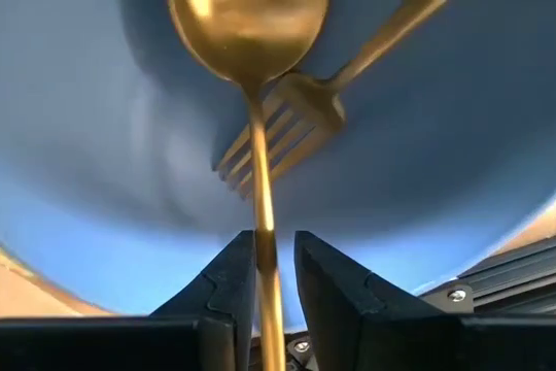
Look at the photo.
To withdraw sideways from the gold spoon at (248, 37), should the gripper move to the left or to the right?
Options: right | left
right
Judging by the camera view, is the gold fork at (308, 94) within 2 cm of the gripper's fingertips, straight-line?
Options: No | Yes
No
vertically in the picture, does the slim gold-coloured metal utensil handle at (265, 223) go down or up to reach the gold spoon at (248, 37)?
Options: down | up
up
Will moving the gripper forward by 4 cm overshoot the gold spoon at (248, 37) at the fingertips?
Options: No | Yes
Yes
